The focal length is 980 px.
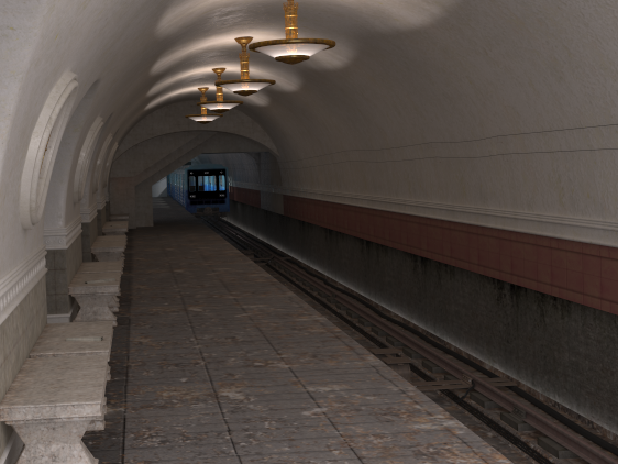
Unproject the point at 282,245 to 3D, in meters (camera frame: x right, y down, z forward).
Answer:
(-0.92, 0.46, 32.92)

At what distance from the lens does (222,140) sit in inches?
1288

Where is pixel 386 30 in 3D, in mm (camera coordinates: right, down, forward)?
(1012, -2650, 12838)

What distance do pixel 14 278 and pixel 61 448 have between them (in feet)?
4.35

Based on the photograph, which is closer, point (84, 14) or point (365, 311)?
point (84, 14)

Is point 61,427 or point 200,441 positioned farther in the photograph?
point 200,441

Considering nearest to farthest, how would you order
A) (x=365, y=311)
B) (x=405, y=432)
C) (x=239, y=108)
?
(x=405, y=432) → (x=365, y=311) → (x=239, y=108)

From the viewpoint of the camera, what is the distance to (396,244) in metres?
18.1

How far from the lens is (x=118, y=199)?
31.4 metres

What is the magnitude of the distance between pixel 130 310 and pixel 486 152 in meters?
5.18

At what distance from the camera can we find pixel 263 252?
31927 mm

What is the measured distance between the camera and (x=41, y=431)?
19.1 ft

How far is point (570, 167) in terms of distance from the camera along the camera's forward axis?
35.2 ft

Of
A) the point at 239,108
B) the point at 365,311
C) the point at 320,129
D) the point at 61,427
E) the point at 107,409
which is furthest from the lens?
the point at 239,108

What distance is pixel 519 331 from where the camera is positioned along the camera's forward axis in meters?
12.8

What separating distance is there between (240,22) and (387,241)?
618 cm

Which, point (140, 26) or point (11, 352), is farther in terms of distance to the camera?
point (140, 26)

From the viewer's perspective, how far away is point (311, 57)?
1689 centimetres

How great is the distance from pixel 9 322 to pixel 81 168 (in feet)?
21.3

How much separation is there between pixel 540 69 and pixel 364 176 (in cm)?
995

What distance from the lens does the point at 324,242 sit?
25.4m

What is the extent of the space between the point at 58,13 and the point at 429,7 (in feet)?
21.3

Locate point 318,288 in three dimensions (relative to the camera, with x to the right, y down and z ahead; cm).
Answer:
(20, 129, 2249)
